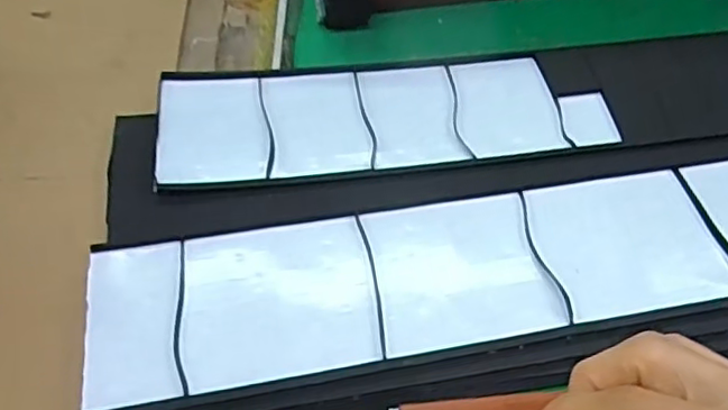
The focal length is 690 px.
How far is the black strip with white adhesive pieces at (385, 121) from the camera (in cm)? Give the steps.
Edge pixels: (159, 133), (608, 107)
Real size ≈ 29.4 cm
Size in the image = sqrt((608 - 159)^2 + (133 - 107)^2) = 450 px
Distance = focal length * real size / size in the image = 690 * 29.4 / 450 = 45.1 cm
